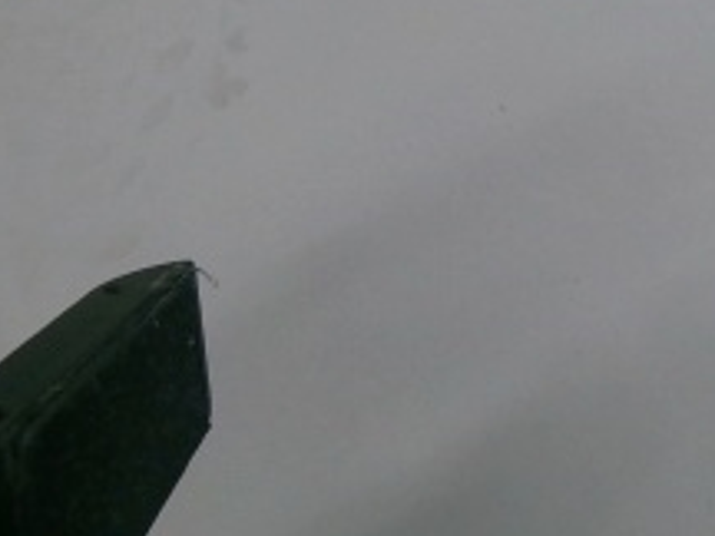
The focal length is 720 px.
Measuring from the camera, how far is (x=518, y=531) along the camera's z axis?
0.127 metres

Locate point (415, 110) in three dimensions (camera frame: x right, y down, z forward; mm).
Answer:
(16, -41, 188)

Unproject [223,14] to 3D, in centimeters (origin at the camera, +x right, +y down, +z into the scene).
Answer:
(-4.2, -8.1, 23.4)

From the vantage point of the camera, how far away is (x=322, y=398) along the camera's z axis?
0.152 metres

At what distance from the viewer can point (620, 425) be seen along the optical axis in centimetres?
13.1

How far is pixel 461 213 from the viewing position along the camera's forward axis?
0.167 metres

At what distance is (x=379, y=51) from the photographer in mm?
205

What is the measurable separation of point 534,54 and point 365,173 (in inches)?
2.22

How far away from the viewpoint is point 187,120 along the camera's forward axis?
0.694ft

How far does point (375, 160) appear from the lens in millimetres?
183

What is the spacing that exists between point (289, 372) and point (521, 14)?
0.387ft

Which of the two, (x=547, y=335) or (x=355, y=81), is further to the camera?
(x=355, y=81)

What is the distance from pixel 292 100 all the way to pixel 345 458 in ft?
0.341

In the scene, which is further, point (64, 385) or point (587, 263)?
point (587, 263)

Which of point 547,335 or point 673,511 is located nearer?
point 673,511

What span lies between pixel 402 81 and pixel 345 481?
0.108 meters

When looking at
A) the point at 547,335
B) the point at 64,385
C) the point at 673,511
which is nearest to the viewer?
the point at 64,385

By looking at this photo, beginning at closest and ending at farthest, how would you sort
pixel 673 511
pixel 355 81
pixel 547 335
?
pixel 673 511 < pixel 547 335 < pixel 355 81

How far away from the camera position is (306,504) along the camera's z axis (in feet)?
0.465

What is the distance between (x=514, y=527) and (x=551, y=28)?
13.1cm

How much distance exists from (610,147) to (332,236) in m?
0.070

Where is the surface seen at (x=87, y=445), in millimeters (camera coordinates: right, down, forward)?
(-25, 17, 71)

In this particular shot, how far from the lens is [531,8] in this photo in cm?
19.7
